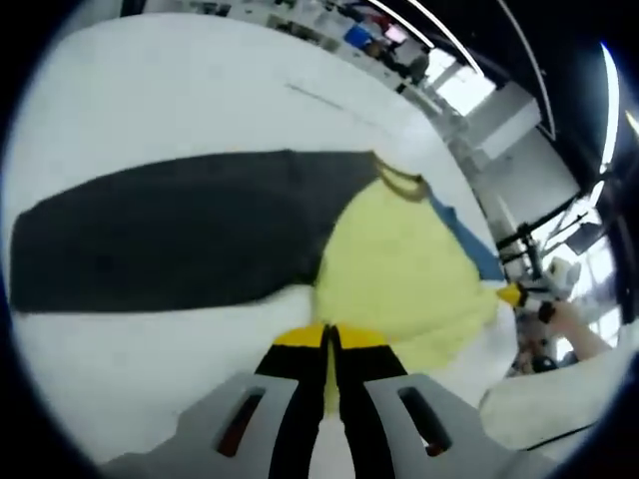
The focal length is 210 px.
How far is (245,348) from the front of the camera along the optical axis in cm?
11.0

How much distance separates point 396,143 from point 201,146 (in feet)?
1.252

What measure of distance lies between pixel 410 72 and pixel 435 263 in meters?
2.600

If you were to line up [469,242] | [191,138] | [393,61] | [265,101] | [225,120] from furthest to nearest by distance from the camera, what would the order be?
[393,61], [469,242], [265,101], [225,120], [191,138]

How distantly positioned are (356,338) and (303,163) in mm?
179

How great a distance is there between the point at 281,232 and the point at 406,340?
15.0cm

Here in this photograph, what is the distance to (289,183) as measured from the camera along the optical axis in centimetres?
19.0

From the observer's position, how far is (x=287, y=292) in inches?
5.70

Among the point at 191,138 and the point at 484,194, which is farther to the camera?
the point at 484,194

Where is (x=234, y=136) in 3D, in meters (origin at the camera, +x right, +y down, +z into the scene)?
(-0.096, -0.099, 0.184)

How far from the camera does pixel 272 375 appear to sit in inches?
2.46

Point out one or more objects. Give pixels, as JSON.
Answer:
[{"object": "white table", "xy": [150, 90]}]

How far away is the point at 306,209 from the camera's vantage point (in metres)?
0.185

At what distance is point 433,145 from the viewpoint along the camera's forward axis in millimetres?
633

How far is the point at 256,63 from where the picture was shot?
292 millimetres

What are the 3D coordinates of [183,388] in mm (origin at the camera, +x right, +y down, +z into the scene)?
(-85, 90, 76)

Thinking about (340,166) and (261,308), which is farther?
(340,166)

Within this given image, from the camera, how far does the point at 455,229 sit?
0.366m
